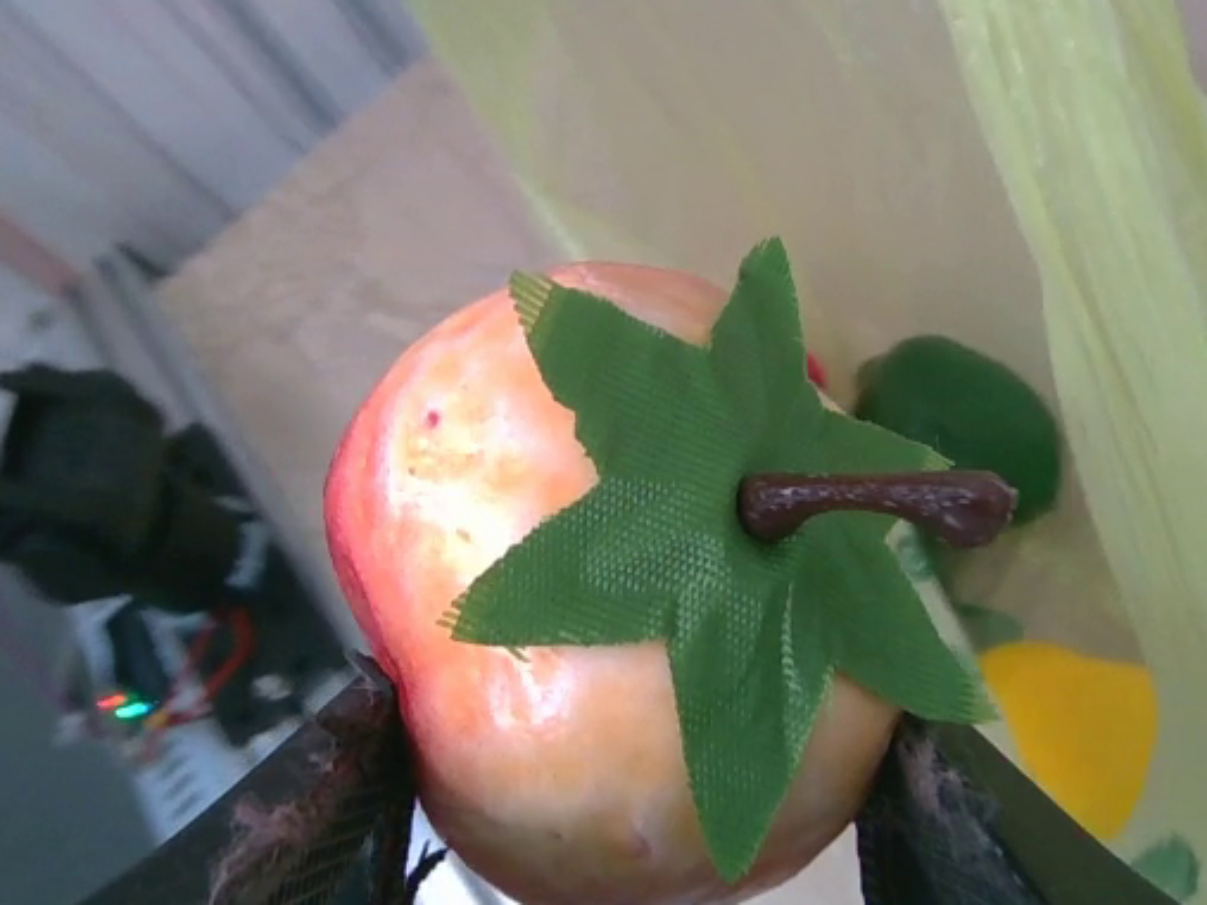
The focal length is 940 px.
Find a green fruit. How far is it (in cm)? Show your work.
Position in the image: (958, 426)
Edges: (880, 357), (1062, 478)
Size in pixels = √((1062 − 880)² + (478 − 357)²) = 219 px
Actual size ≈ 7.9 cm
Depth = focal length × actual size / size in pixels = 940 × 7.9 / 219 = 33.9 cm
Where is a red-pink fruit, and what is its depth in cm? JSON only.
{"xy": [590, 663], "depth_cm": 6.9}
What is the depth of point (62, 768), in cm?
47.4
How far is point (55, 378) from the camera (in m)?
0.39
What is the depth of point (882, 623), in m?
0.08
